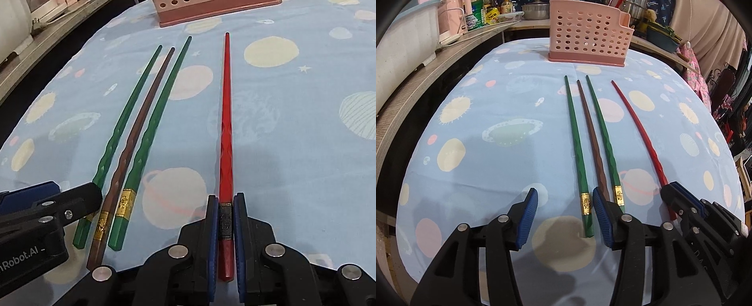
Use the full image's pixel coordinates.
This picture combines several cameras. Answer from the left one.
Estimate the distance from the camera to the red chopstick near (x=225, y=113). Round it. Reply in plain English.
From the lens, the red chopstick near (x=225, y=113) is about 7in away.
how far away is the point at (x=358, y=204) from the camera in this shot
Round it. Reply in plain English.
The picture puts the point at (x=358, y=204) at a depth of 4in.
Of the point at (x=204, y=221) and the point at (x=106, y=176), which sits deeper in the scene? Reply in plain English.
Looking at the point at (x=204, y=221) and the point at (x=106, y=176), the one further back is the point at (x=106, y=176).
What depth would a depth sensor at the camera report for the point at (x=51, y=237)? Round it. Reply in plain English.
The depth of the point at (x=51, y=237) is 4in.
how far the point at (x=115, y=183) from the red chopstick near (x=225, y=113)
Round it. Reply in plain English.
The point at (x=115, y=183) and the red chopstick near (x=225, y=113) sit about 4in from each other.
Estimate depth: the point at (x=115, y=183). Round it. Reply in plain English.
The point at (x=115, y=183) has a depth from the camera of 7in.
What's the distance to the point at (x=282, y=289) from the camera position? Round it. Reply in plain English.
The distance between the lens and the point at (x=282, y=289) is 2in.
